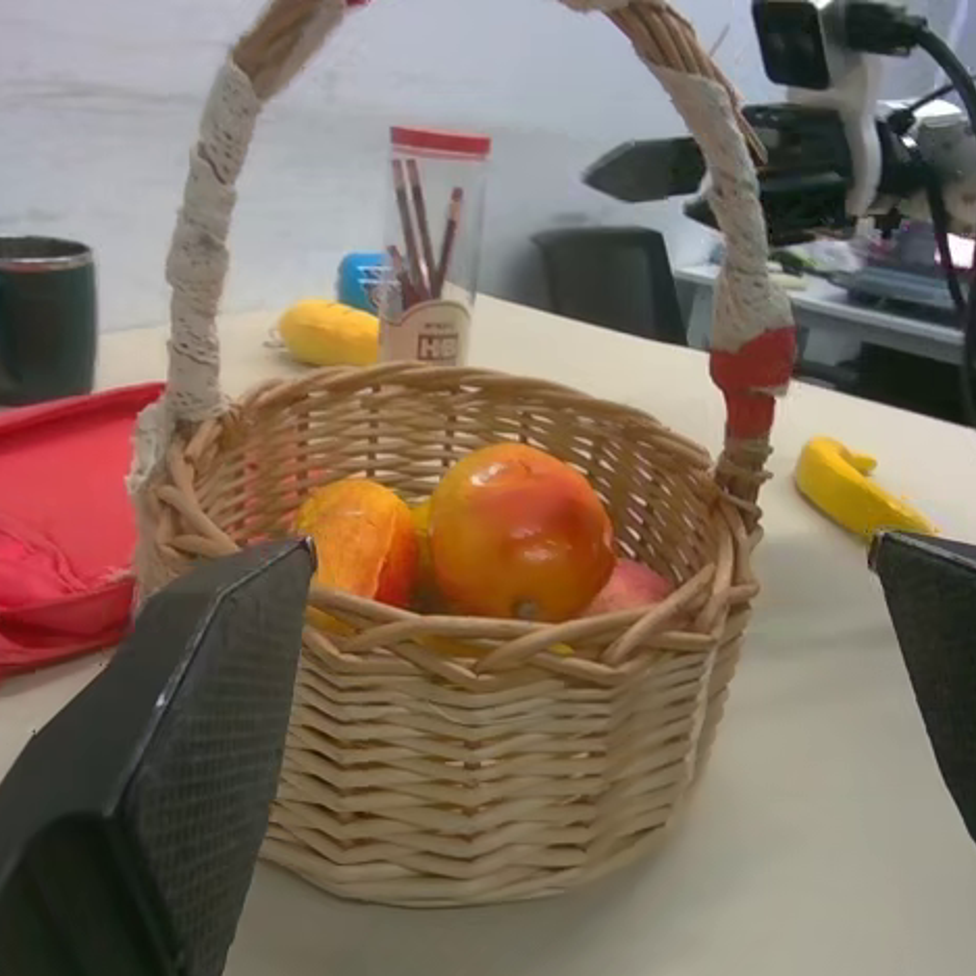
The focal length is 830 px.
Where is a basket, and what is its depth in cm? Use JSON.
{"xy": [475, 760], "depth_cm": 19.9}
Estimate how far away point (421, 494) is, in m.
0.361
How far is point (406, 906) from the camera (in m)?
0.229
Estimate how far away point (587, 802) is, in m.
0.223
